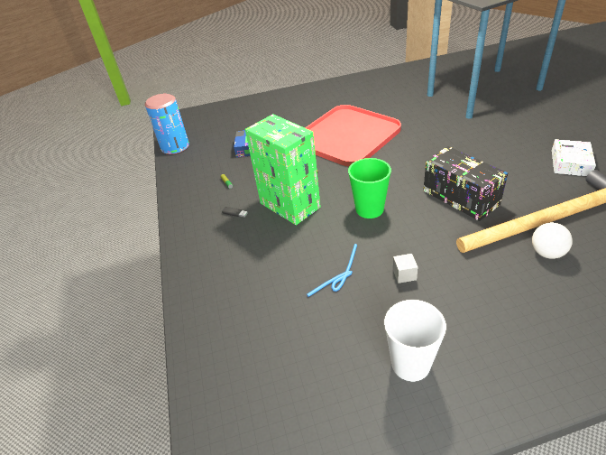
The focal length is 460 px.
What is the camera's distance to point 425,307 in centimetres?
58.0

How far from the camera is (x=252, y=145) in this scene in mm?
809

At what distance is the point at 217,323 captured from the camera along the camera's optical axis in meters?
0.702

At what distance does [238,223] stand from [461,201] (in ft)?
1.343

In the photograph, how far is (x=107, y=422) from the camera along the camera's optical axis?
4.978ft

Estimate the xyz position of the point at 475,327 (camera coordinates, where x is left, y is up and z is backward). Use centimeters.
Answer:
(-24.5, -14.2, -64.9)

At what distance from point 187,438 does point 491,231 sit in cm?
54.9

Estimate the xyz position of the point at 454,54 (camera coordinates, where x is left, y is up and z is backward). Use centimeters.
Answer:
(-44.1, 50.4, -133.4)

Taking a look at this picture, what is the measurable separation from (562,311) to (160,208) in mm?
727

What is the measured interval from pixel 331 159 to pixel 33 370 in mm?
1417

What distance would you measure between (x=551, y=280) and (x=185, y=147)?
0.801 metres

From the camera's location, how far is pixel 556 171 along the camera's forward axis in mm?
882

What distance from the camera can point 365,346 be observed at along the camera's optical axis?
0.645 meters

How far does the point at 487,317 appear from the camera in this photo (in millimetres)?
659

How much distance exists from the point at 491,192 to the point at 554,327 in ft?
0.810

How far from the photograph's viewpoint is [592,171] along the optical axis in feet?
2.753

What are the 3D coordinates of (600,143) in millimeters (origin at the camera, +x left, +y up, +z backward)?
(-618, 174, -942)

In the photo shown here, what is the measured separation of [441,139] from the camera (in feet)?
3.320
